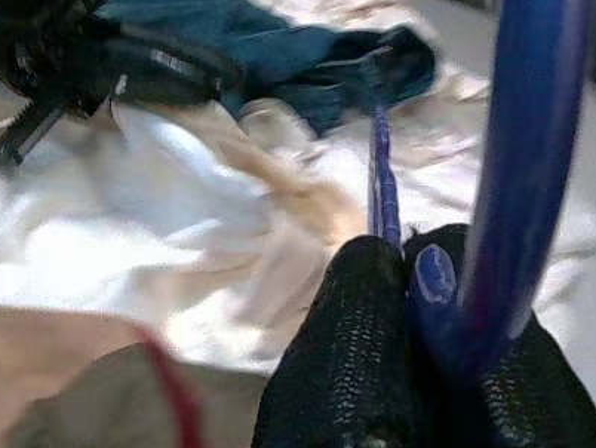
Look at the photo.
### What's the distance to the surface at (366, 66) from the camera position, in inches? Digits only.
21.2

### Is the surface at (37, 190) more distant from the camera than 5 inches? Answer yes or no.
yes

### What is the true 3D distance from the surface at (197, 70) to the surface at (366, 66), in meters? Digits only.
0.286

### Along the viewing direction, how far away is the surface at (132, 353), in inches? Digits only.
9.4

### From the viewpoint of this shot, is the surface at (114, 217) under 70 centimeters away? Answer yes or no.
yes

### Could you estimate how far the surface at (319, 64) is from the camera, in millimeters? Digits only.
529

